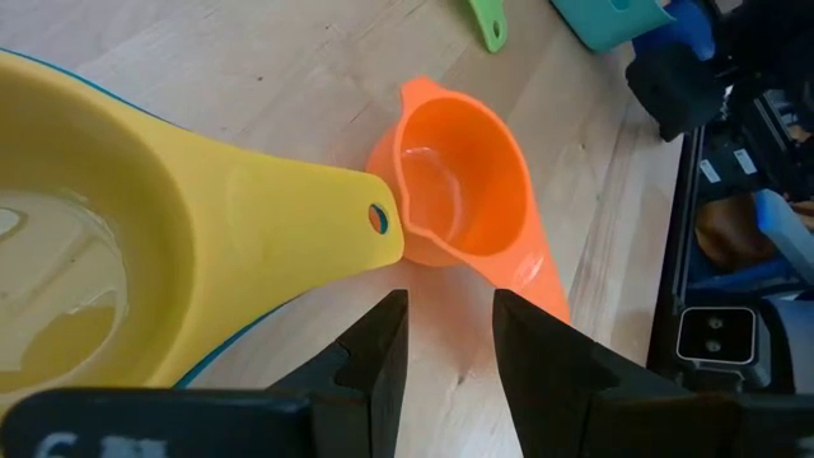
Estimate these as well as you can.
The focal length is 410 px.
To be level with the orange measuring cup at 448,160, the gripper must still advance 104mm.
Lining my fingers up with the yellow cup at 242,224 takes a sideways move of 48mm left.
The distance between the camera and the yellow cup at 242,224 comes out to 93mm.
